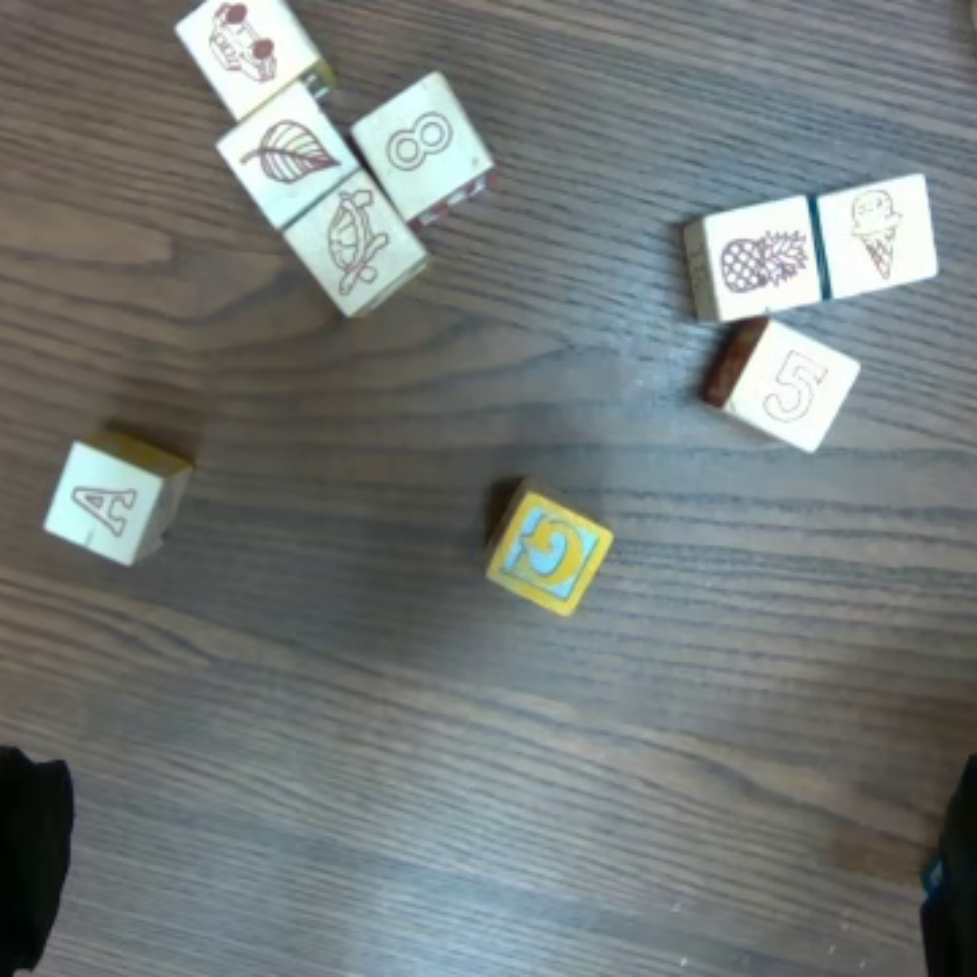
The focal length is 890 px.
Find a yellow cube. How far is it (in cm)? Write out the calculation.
Pixel: (552, 544)
Opposite edges: (501, 526), (593, 577)
Apparent span = √((593 - 501)² + (577 - 526)²) = 105 px
True span ≈ 3.2 cm
Distance from the camera = focal length × true span / apparent span = 890 × 3.2 / 105 = 27.1 cm
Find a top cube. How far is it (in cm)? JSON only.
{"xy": [242, 58], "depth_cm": 24.3}
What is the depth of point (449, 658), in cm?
30.4
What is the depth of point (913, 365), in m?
0.282
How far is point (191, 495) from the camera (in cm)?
29.7
